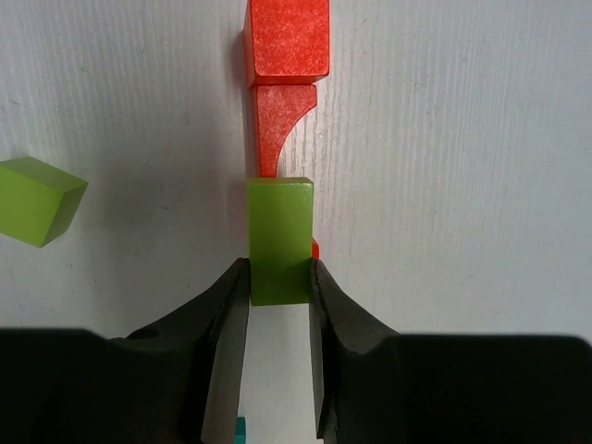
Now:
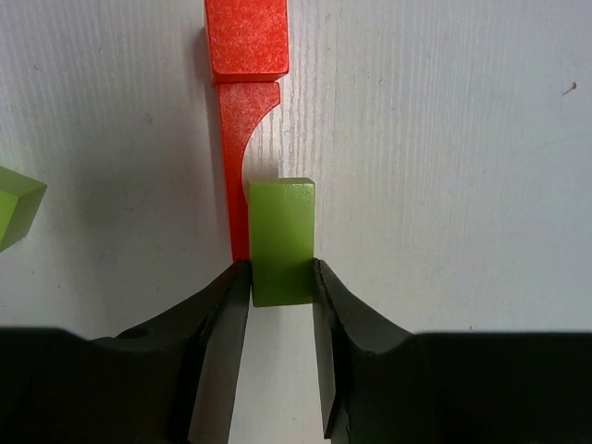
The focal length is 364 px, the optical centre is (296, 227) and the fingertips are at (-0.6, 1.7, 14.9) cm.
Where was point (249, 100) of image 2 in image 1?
[286, 102]
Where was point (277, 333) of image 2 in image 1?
[294, 334]
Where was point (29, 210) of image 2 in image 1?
[70, 206]
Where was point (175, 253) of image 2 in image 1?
[206, 252]
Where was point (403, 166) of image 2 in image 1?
[436, 171]
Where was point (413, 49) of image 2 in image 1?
[449, 53]
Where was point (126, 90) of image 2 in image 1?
[166, 91]
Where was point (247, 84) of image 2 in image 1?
[284, 86]
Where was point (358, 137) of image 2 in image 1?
[391, 141]
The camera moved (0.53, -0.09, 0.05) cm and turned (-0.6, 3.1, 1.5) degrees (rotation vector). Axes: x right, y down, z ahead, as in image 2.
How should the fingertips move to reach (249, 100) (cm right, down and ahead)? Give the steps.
In image 1: (286, 102)
Lens distortion: small
Without the rotation = (286, 102) rotated by (0.6, -3.1, -1.5) degrees = (263, 98)
Disparity in x = 263 - 249 = 14 px
Pixels from centre = 263 - 296 = -33 px
Depth = (focal length * move right - pixels from centre * move ahead) / disparity = (364 * 0.53 - (-33) * 0.05) / 14 = (192.92 - (-1.65)) / 14 = 194.57 / 14 = 13.9 cm
Right of the camera = (x - centre x) * depth / focal length = (249 - 296) * 13.9 / 364 = -1.8 cm
Down from the camera = (y - centre y) * depth / focal length = (100 - 227) * 13.9 / 364 = -4.8 cm
Offset = (right, down, depth) - fingertips = (-1.8, -4.8, 13.9) - (-0.6, 1.7, 14.9) = (-1.2, -6.5, -1.0) cm
Between the fingers? no
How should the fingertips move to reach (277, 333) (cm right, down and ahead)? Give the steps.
In image 1: (294, 334)
Lens distortion: small
Without the rotation = (294, 334) rotated by (0.6, -3.1, -1.5) degrees = (277, 330)
Disparity in y = 330 - 333 = -3 px, too small to triangulate
Depth ~ 20.1 cm
Right of the camera = (x - centre x) * depth / focal length = (277 - 296) * 20.1 / 364 = -1.0 cm
Down from the camera = (y - centre y) * depth / focal length = (333 - 227) * 20.1 / 364 = 5.9 cm
Offset = (right, down, depth) - fingertips = (-1.0, 5.9, 20.1) - (-0.6, 1.7, 14.9) = (-0.4, 4.2, 5.2) cm
Between the fingers? no
